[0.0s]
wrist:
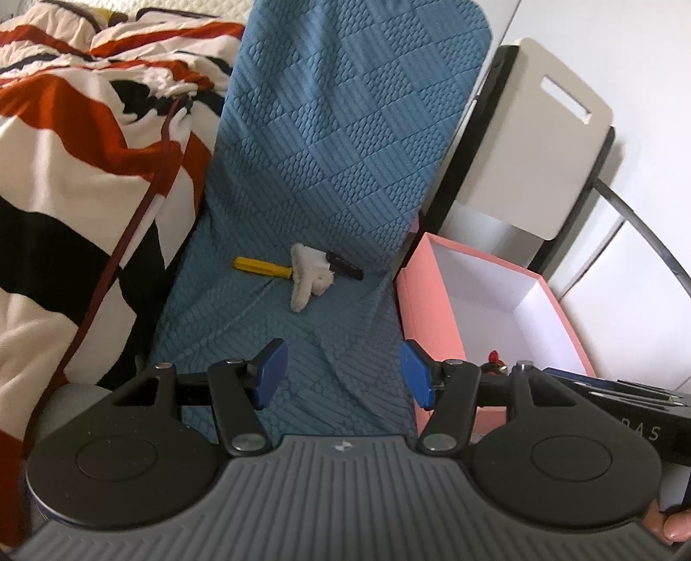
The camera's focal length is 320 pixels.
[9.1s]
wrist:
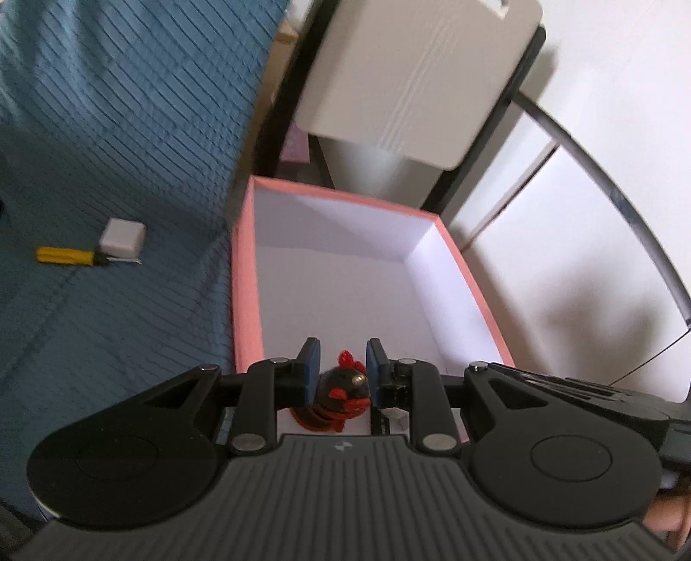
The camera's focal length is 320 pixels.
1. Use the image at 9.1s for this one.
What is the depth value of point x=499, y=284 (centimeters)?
approximately 56.1 cm
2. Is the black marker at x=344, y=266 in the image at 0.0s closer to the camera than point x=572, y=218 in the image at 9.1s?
no
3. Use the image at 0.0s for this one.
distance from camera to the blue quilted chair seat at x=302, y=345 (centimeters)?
approximately 45.5 cm
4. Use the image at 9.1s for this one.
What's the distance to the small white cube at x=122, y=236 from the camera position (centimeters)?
approximately 35.6 cm
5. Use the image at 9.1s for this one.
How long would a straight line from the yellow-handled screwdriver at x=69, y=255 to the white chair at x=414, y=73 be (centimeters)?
approximately 52.3 cm
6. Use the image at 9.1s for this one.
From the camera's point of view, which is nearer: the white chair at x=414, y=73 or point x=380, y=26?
point x=380, y=26
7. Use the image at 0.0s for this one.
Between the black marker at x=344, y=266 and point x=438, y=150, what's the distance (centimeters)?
approximately 26.3 cm
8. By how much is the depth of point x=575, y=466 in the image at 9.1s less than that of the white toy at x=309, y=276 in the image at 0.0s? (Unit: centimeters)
46.4 cm
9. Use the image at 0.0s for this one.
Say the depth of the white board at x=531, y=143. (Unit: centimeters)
approximately 51.3 cm
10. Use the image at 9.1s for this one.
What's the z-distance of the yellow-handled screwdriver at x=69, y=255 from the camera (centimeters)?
approximately 31.2 cm
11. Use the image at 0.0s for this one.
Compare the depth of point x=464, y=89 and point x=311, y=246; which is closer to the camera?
point x=464, y=89
